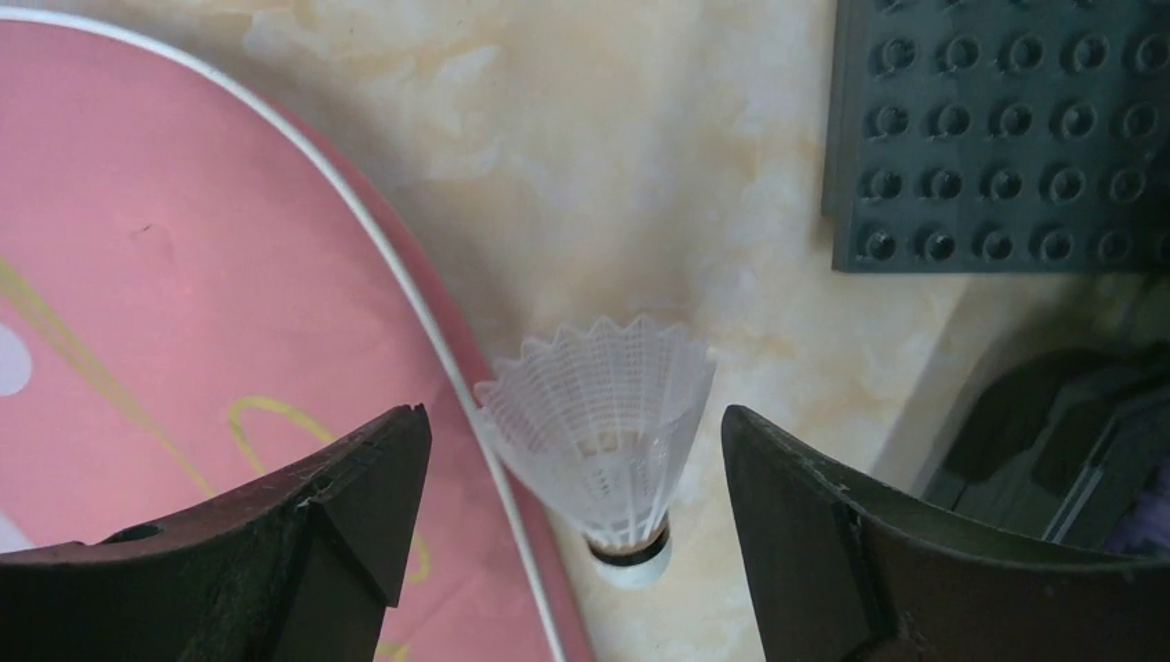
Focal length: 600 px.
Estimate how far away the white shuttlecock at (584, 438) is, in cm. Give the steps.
True span ≈ 5.8 cm
Edge pixels: (481, 414), (684, 463)
Span in pixels = √((684 - 481)² + (463 - 414)²) = 209 px
Distance from the camera = focal length × true span / span in pixels = 600 × 5.8 / 209 = 16.7 cm
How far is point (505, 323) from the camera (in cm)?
18.3
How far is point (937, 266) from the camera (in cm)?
16.4
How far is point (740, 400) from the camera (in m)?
0.190
